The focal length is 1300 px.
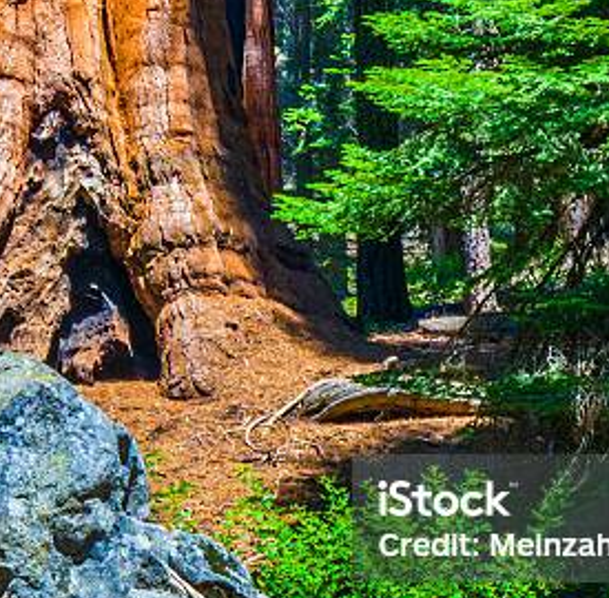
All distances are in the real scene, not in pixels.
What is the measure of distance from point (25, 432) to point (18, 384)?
1.14 feet

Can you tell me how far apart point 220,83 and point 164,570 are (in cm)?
621

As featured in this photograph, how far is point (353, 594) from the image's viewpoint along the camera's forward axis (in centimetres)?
712

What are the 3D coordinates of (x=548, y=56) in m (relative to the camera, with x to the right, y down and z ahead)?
(1.39, -1.39, 7.55)

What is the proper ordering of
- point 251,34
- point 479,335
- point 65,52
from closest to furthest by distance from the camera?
point 479,335 < point 65,52 < point 251,34

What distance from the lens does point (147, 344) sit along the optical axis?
1052 centimetres

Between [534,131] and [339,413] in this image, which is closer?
[534,131]

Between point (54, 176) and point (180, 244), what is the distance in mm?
1129

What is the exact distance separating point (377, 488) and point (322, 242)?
23.9 m

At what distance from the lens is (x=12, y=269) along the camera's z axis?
32.0 feet

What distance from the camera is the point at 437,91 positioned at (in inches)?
288

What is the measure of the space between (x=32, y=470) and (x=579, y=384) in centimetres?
319

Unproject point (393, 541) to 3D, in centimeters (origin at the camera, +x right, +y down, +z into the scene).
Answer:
(50, 137, 740)

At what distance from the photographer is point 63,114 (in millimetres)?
10255

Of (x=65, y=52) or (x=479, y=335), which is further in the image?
(x=65, y=52)

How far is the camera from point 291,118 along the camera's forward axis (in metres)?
26.9

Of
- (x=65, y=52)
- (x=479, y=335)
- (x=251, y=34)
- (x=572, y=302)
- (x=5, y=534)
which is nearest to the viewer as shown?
(x=5, y=534)

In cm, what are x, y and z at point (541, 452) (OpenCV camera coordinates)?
(150, 98, 837)

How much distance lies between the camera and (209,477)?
341 inches

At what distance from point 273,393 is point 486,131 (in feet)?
9.94

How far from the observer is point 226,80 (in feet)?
38.1

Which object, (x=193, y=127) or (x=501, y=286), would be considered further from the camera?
(x=193, y=127)

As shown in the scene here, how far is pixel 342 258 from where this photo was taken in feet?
102
